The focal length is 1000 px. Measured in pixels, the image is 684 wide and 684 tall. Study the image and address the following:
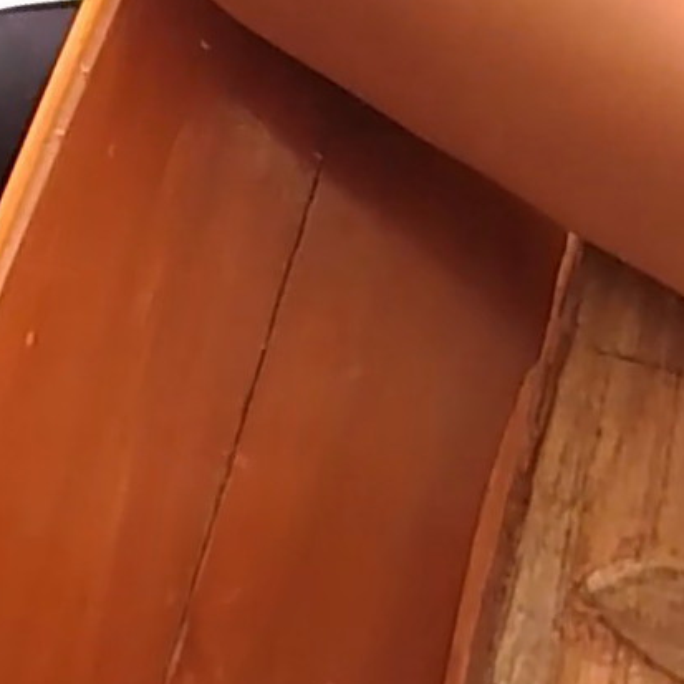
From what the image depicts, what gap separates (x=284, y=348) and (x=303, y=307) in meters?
0.01

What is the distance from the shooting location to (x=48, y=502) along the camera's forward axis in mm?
247

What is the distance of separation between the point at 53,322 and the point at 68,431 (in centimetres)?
2.7

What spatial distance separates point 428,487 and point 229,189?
8.9 cm

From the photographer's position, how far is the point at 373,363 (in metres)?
0.24

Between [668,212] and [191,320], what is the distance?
4.94 inches

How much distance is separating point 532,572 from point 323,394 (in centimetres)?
7.0

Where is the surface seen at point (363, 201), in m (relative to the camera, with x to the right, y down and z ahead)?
(0.006, -0.036, 0.252)

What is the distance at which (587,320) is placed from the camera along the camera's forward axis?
20.3cm

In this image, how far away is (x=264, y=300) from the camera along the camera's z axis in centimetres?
25.1

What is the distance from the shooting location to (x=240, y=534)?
0.24 m

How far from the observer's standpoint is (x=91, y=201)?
265mm

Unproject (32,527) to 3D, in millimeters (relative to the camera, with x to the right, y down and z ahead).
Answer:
(-67, 39, 247)

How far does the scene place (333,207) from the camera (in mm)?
253

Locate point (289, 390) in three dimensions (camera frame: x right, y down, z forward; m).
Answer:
(-0.012, 0.010, 0.246)

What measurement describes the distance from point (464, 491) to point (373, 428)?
1.00 inches

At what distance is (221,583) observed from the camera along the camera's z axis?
0.789 ft

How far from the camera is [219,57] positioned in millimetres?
266
